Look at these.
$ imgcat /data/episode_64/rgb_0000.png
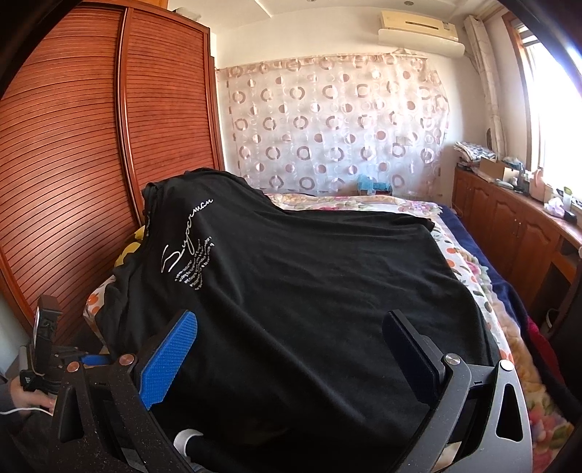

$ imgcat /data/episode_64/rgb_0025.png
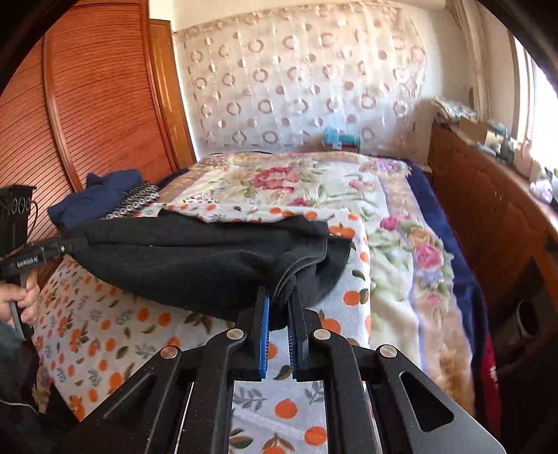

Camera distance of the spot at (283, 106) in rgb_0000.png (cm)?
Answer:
Maybe 188.6 centimetres.
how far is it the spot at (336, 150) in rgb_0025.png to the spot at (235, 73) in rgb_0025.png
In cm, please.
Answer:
The distance is about 114.7 centimetres.
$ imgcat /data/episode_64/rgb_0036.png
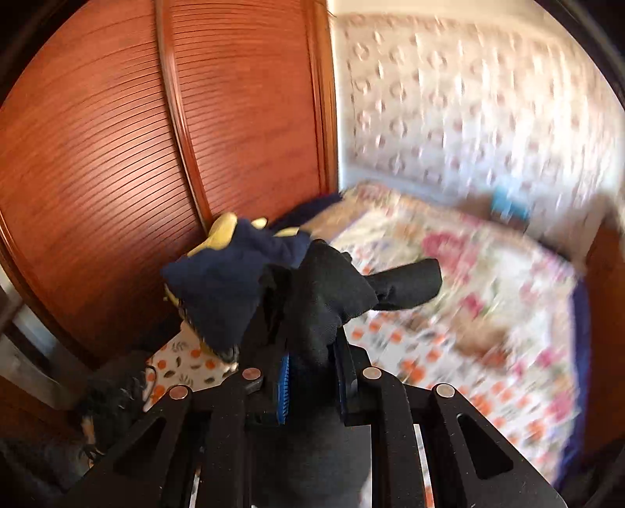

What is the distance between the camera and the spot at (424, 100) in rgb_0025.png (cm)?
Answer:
Looks like 125.0 centimetres.
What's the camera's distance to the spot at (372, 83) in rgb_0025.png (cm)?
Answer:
Close to 132.2 centimetres.
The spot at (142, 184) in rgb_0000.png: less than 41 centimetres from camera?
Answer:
No
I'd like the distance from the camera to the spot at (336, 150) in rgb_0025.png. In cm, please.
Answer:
The depth is 172.7 centimetres.
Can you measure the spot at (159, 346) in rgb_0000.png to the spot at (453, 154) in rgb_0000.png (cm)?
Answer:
I'd say 232.4 centimetres.
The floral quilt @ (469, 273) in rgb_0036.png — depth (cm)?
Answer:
Roughly 76.7 centimetres from the viewpoint.
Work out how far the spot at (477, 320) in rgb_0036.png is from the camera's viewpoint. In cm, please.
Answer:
61.1 centimetres.
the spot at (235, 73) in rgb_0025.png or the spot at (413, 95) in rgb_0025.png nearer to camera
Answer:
I'd say the spot at (413, 95) in rgb_0025.png.
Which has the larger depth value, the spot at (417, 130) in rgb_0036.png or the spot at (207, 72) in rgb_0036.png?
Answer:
The spot at (417, 130) in rgb_0036.png is further.
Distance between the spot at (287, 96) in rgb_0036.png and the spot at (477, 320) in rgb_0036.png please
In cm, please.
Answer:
Somewhere around 112.0 centimetres.
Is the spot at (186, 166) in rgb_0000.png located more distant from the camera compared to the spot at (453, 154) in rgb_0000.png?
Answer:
No
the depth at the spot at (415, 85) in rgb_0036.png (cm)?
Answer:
About 124.0 centimetres from the camera.
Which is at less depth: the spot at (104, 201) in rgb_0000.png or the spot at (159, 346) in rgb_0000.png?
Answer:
Pretty sure it's the spot at (159, 346) in rgb_0000.png.
